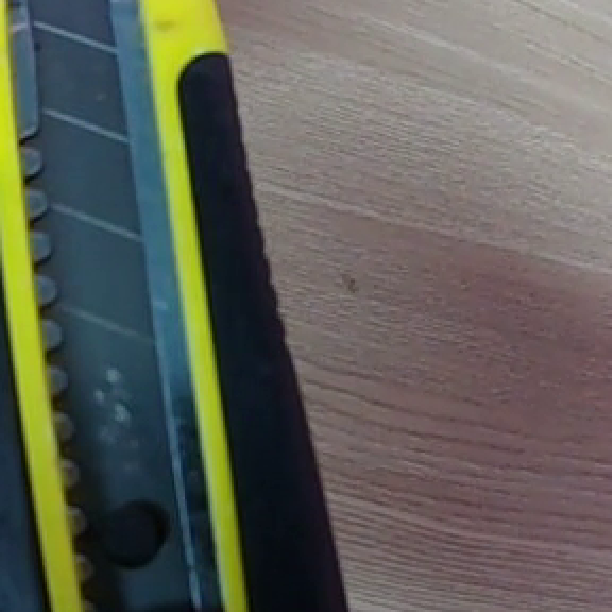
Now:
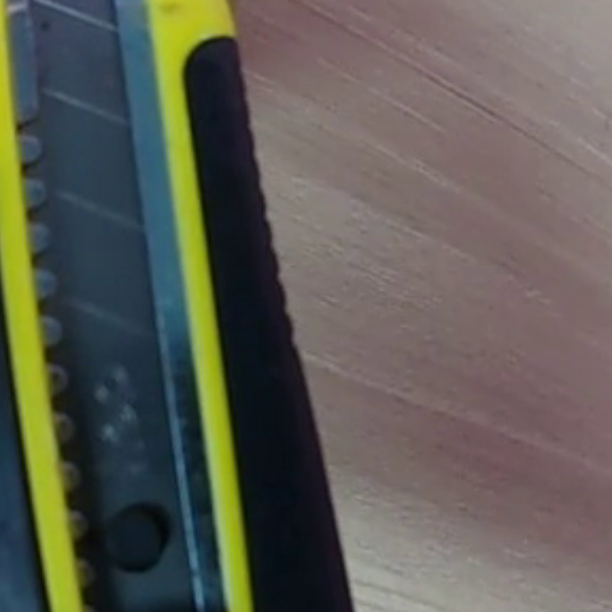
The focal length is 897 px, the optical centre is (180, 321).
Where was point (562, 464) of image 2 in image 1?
out of view
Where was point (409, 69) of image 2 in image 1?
out of view
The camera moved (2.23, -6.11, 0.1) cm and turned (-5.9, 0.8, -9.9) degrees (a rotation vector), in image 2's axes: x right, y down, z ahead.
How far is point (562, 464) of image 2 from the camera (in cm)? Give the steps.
Match in image 1: out of view, so can't triangulate
Estimated depth ≈ 26.4 cm
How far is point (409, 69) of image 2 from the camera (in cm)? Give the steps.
Match in image 1: out of view, so can't triangulate
Estimated depth ≈ 26.5 cm
